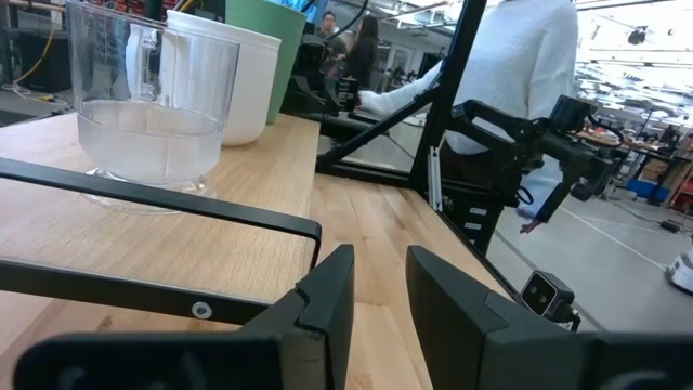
In this image, pixel column 415, row 130 is behind pixel column 46, row 277 by roughly 69 cm.
distance from pixel column 317, row 54 to pixel column 415, row 130 is roughly 34 cm
The distance from the camera to pixel column 240, row 31 comes out to 27 cm.
From the lens, pixel column 181, row 233 is about 16 cm away.
Between pixel column 317, row 54 and pixel column 396, row 372, the one closer to the camera is pixel column 396, row 372.
Pixel column 334, row 255 appears at a camera distance of 10 cm.
